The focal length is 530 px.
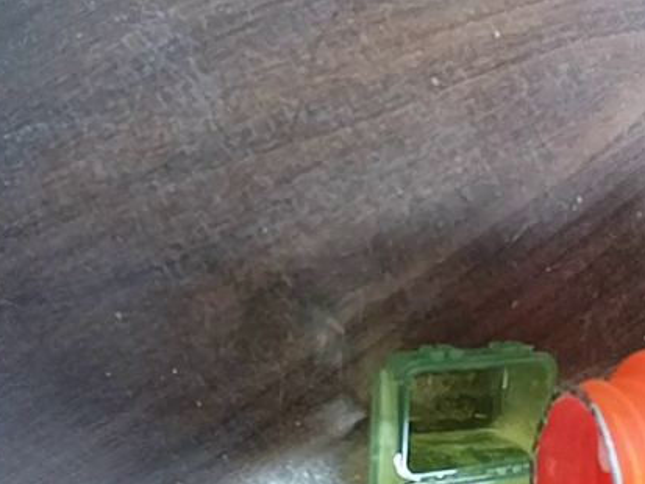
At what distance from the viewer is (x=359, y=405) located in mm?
130

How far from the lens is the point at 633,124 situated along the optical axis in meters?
0.137

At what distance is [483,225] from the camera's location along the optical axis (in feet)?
0.436

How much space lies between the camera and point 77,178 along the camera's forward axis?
0.123m

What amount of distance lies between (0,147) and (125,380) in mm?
69

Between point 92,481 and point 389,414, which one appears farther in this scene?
point 92,481

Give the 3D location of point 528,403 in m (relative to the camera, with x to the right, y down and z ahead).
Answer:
(0.043, 0.034, 0.101)

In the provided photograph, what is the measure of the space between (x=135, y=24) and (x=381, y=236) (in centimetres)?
8.5

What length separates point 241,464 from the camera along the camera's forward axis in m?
0.127

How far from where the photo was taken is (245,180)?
0.127m

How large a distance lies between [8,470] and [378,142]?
13.6 cm

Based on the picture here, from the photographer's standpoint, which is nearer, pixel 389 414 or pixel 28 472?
pixel 389 414

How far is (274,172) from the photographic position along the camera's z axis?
0.418ft

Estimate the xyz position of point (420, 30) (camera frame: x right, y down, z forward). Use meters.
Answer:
(0.025, -0.056, 0.131)

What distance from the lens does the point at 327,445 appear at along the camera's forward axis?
0.424 ft

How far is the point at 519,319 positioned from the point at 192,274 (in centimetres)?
8.6

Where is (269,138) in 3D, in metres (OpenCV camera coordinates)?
(-0.013, -0.025, 0.127)

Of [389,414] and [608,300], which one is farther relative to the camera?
[608,300]

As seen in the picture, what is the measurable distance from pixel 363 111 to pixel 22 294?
9.9cm

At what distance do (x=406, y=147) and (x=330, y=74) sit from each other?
2.7cm

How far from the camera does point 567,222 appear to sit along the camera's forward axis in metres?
0.135
